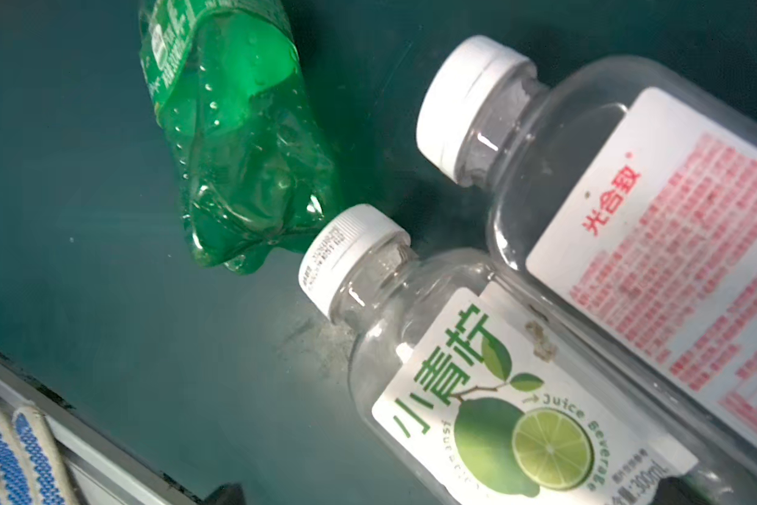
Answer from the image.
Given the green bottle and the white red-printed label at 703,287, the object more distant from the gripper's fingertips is the green bottle.
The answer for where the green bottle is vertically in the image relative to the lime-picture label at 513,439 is up.
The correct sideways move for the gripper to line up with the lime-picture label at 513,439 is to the right.
